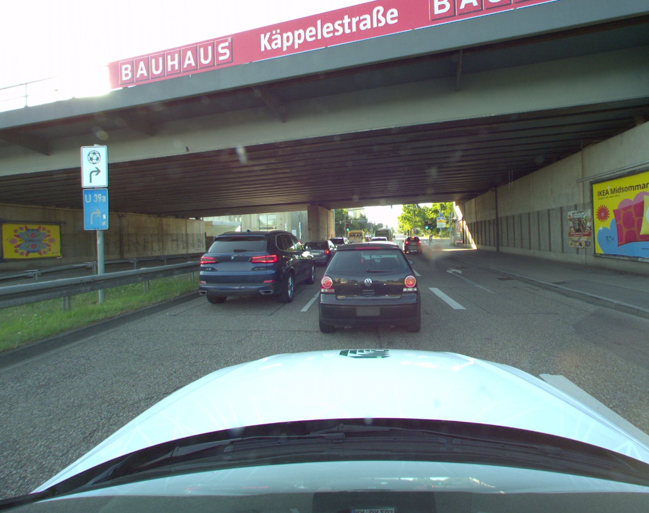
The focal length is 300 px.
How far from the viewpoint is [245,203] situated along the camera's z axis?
2977cm

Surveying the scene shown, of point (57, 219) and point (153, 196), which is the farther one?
point (57, 219)

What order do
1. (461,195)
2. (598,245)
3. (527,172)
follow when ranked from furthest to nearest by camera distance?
1. (461,195)
2. (527,172)
3. (598,245)

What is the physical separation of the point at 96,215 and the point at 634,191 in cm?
3758

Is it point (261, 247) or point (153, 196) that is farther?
point (153, 196)

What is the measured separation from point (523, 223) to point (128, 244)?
36.0 m

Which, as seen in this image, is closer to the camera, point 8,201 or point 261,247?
point 261,247

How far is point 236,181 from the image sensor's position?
59.4 feet

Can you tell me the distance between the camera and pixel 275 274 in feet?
22.3

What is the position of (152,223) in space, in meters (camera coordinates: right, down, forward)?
(-19.19, -3.85, 36.68)

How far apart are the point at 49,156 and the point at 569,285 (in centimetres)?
2163

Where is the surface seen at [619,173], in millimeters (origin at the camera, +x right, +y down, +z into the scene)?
(9454, -2590, 8432)

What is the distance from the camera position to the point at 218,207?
3203 centimetres

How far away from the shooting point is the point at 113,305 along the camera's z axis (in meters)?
7.08

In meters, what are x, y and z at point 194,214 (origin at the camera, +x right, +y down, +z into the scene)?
(-16.27, -5.42, 40.47)

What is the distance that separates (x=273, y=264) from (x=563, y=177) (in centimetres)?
1297

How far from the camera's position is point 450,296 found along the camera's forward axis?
7448 mm

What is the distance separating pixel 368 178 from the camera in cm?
1801

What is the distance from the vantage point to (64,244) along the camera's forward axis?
27.8 metres

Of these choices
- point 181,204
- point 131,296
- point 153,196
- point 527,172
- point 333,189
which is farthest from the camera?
point 181,204

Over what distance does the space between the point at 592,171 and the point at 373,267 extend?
11172 mm

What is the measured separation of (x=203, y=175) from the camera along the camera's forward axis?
16.4 m

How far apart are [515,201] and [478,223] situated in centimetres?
810
